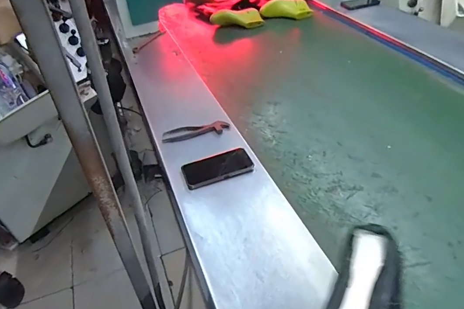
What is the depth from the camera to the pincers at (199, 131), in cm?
92.8
